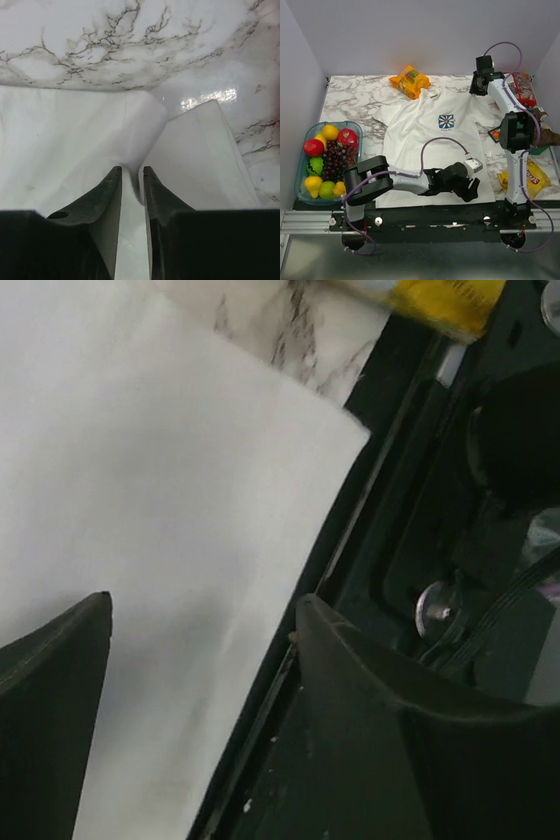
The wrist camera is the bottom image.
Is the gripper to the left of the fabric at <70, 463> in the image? no
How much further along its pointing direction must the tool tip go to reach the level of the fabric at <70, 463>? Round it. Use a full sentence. Along the tool axis, the fabric at <70, 463> sits beyond the tool tip by 4 centimetres.
